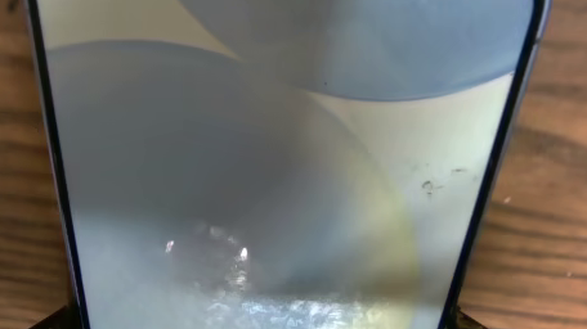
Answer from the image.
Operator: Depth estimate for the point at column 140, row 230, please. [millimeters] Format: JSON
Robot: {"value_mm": 74}
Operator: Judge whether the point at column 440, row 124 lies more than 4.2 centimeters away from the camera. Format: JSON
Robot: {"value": true}
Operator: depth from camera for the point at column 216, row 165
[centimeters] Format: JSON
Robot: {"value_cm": 7}
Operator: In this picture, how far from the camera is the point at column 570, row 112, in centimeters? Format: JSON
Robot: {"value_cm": 8}
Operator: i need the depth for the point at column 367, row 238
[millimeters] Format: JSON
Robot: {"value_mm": 77}
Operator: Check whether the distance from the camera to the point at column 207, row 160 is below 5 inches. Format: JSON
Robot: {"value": true}
